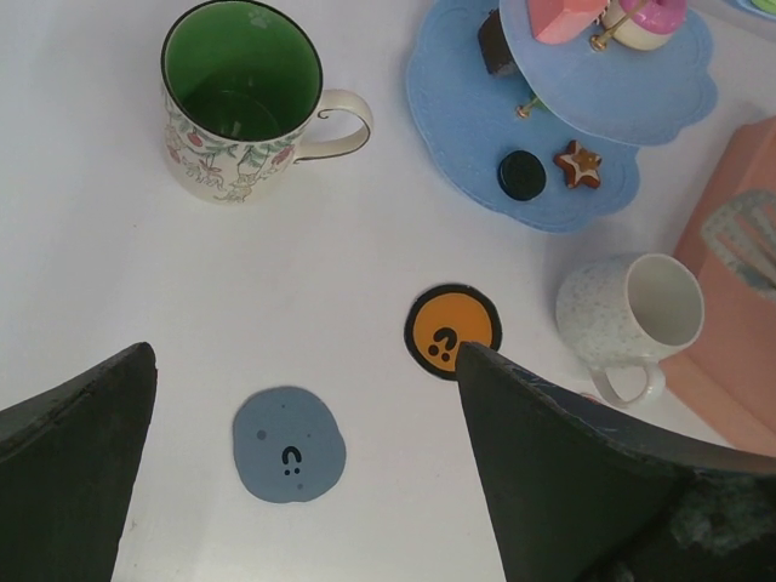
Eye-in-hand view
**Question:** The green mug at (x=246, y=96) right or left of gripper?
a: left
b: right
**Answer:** a

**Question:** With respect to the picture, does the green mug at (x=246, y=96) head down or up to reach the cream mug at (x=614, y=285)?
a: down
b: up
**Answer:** a

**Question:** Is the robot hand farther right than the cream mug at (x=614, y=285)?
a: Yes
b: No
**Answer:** b

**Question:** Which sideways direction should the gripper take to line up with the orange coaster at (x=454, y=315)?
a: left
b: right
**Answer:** b

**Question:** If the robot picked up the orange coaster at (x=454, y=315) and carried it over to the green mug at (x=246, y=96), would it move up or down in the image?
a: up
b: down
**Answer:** a

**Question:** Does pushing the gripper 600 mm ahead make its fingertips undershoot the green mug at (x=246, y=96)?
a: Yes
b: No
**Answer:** b

